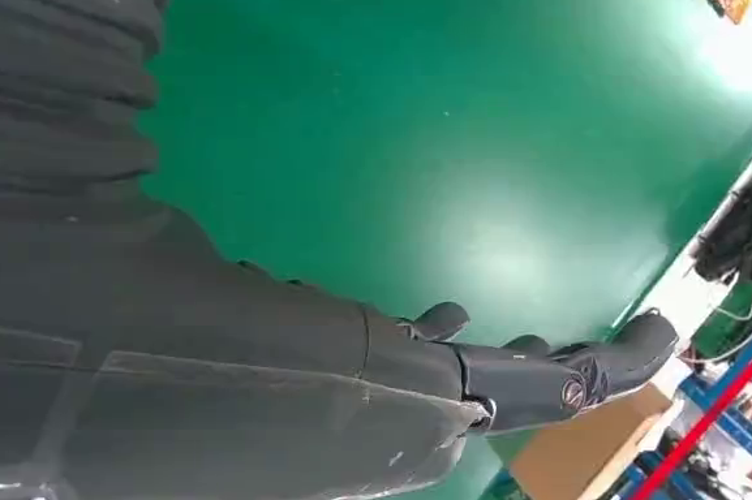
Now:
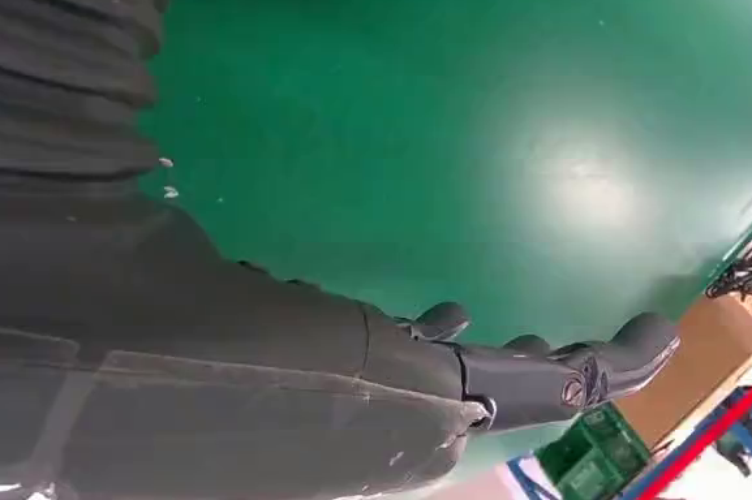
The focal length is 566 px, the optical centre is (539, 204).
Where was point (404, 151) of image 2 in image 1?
[266, 227]
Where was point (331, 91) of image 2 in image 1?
[185, 172]
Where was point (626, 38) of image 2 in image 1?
[485, 122]
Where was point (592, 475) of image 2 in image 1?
out of view
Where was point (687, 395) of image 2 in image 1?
[589, 462]
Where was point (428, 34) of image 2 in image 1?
[283, 120]
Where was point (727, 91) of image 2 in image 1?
[594, 167]
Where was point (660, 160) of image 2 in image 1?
[535, 231]
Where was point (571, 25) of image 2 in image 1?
[429, 111]
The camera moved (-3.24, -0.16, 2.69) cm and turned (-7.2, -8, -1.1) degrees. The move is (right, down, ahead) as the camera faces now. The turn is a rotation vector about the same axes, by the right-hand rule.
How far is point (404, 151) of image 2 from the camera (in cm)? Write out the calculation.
In image 1: (266, 227)
Lens distortion: small
Without the rotation = (266, 227) rotated by (7.2, 8, 1.1) degrees = (357, 152)
Disparity in x = 357 − 404 = -47 px
Pixels from centre = 357 − 539 = -182 px
Depth = (focal length × move right − pixels from centre × move ahead) ÷ disparity = (566 × (-3.24) − (-182) × 2.69) ÷ (-47) = (-1833.84 − (-489.58)) ÷ (-47) = -1344.26 ÷ (-47) = 28.6 cm
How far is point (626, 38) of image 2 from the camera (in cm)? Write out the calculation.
In image 1: (485, 122)
Lens distortion: small
Without the rotation = (485, 122) rotated by (7.2, 8, 1.1) degrees = (566, 48)
Disparity in x = 566 − 626 = -60 px
Pixels from centre = 566 − 539 = 27 px
Depth = (focal length × move right − pixels from centre × move ahead) ÷ disparity = (566 × (-3.24) − 27 × 2.69) ÷ (-60) = (-1833.84 − 72.63) ÷ (-60) = -1906.47 ÷ (-60) = 31.8 cm
